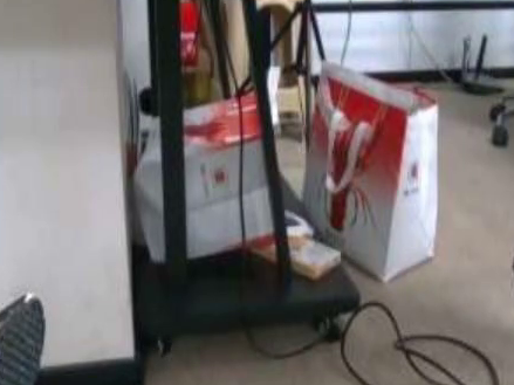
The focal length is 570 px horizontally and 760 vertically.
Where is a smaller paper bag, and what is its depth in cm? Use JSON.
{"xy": [375, 169], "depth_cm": 122.7}
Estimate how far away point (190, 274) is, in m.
1.098
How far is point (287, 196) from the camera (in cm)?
144.5
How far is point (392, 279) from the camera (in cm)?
127.8
